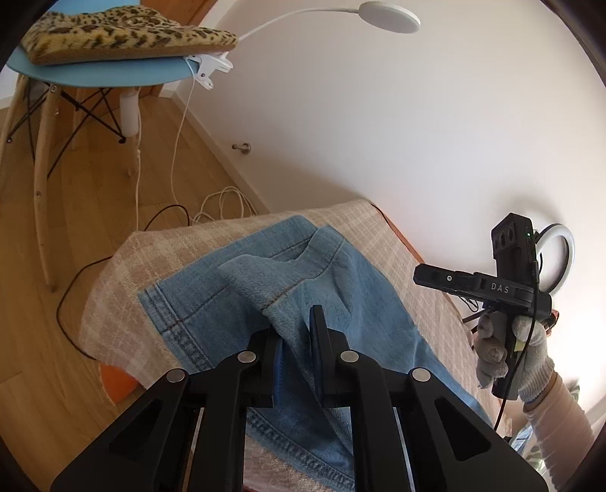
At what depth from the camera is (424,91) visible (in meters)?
0.475

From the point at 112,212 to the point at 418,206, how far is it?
825 mm

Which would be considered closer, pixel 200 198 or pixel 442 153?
pixel 442 153

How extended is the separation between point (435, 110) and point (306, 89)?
41.8 centimetres

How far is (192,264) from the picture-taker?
0.489 feet

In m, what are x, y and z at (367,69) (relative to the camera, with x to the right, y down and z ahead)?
(0.206, -0.547, 0.529)

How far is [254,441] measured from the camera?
0.328 ft

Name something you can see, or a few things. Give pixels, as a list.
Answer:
- pants (333, 288)

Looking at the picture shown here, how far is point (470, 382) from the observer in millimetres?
354

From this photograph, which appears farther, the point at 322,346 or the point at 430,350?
the point at 430,350

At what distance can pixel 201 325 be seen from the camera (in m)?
0.126

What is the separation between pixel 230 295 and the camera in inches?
5.96

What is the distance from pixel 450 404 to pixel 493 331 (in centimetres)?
21.7

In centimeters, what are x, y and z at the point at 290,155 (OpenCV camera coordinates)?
(-3.1, -32.3, 75.0)

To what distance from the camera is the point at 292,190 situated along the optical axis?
783 mm

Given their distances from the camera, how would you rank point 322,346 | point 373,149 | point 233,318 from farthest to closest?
point 373,149, point 233,318, point 322,346

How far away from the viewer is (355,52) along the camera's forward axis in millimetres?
524

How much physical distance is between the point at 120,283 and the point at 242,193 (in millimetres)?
781
